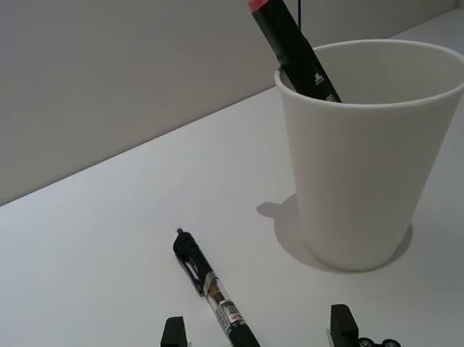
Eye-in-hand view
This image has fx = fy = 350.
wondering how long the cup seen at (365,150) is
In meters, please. Estimated 0.13 meters.
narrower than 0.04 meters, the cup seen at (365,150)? Nope
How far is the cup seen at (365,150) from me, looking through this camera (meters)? It's about 0.16 meters away.
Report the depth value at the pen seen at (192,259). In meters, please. The camera is 0.25 meters from the pen seen at (192,259).
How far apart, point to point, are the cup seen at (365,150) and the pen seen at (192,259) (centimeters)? Approximately 14 centimeters.
